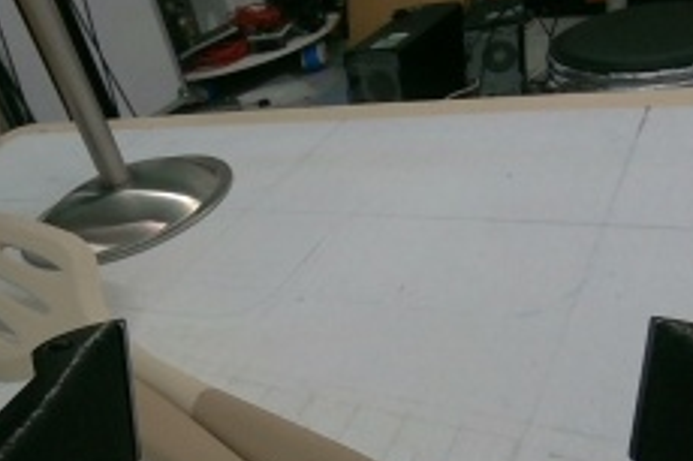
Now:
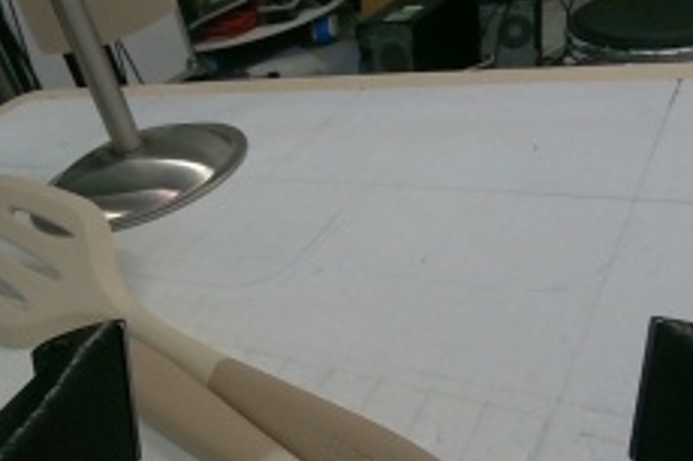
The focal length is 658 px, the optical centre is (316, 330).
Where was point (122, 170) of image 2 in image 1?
[109, 203]
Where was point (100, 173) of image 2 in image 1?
[88, 207]
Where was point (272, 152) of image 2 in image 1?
[257, 183]
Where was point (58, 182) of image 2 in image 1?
[46, 218]
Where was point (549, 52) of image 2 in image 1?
[534, 76]
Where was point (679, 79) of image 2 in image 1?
[647, 107]
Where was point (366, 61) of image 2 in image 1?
[353, 88]
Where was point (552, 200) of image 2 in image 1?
[525, 226]
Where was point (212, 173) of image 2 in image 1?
[198, 205]
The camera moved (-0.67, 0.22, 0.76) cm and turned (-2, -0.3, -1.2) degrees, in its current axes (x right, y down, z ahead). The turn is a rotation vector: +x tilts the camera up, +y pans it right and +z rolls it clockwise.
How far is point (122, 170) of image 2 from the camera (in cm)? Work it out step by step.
In image 1: (109, 203)
Lens distortion: small
Without the rotation = (109, 203) rotated by (2, 0.3, 1.2) degrees = (114, 175)
Parallax in x = 114 - 122 = -8 px, too small to triangulate
Depth ≈ 41.1 cm
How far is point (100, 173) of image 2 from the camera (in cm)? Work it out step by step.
In image 1: (88, 207)
Lens distortion: small
Without the rotation = (88, 207) rotated by (2, 0.3, 1.2) degrees = (93, 179)
Parallax in x = 93 - 100 = -7 px, too small to triangulate
Depth ≈ 41.7 cm
